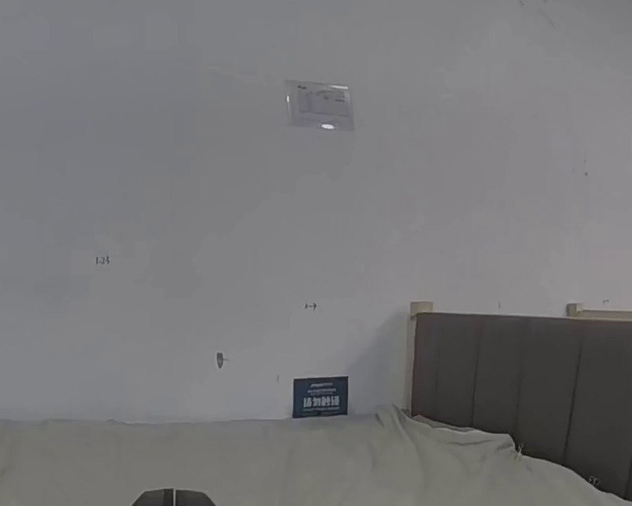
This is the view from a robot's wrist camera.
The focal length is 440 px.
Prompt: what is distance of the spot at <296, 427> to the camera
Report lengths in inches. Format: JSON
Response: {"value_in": 44.5}

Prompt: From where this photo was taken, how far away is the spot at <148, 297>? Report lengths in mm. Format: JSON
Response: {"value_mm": 1170}

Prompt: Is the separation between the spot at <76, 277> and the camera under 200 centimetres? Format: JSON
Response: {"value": true}

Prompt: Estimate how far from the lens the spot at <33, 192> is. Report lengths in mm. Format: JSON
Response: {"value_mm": 1087}

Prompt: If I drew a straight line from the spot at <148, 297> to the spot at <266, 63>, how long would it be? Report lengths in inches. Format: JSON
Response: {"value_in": 33.0}

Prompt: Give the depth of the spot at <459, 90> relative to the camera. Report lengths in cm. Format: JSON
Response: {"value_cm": 163.8}

